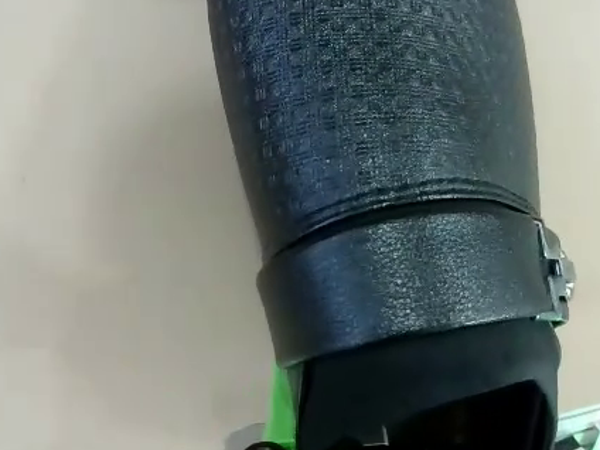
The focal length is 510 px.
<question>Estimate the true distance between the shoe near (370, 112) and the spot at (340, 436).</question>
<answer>Roughly 0.065 metres</answer>
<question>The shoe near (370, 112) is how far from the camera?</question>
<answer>Roughly 0.098 metres</answer>
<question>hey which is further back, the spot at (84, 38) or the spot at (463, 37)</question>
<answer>The spot at (84, 38)</answer>
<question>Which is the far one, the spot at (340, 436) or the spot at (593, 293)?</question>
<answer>The spot at (593, 293)</answer>
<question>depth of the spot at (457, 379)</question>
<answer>Roughly 0.092 metres</answer>
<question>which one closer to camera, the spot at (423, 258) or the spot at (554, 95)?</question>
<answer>The spot at (423, 258)</answer>
